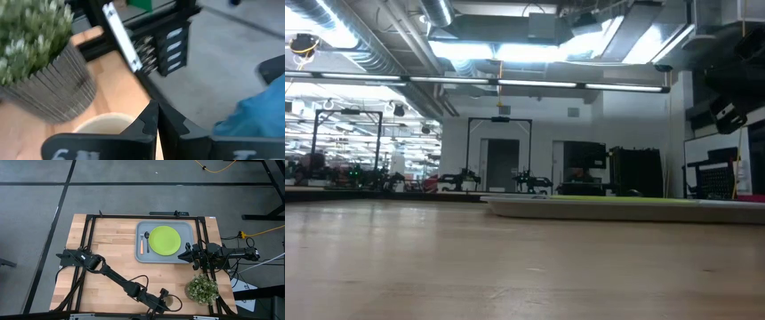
### In three-dimensional space, how far apart are the black frame rail seen at (104, 27) and point (149, 110)?
0.290 metres

### Compare the depth of the black frame rail seen at (104, 27) and point (39, 58). Which is farther?
the black frame rail seen at (104, 27)

### I'd like the distance from the camera to point (240, 78).
1.165 metres

### Depth estimate for point (192, 61), please.
1.402 metres

### Depth of point (210, 94) from the viewer?
1.118 metres

### Estimate how far from the lens point (149, 110) is.
0.084 metres

